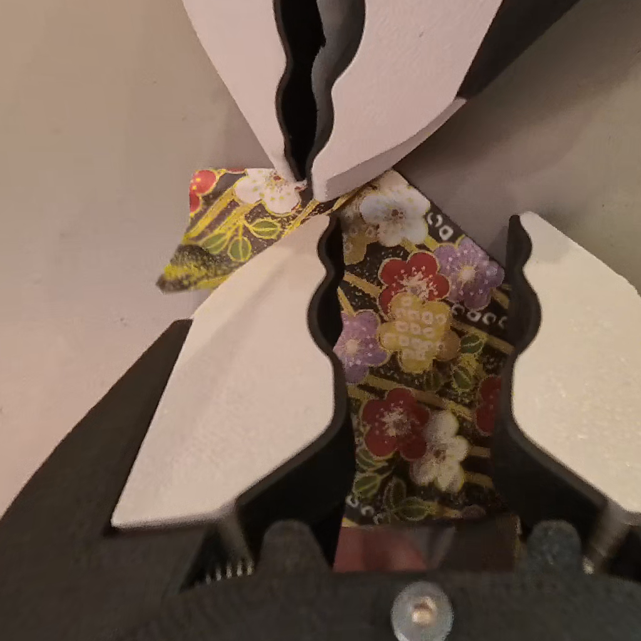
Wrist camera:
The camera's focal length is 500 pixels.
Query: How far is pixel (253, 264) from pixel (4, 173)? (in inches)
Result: 3.9
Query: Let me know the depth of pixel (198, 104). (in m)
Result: 0.152
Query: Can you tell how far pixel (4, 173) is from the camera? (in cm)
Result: 16.6
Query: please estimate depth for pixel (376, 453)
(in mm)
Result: 149
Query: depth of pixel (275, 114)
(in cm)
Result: 11.3
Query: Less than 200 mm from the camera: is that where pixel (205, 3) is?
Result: yes
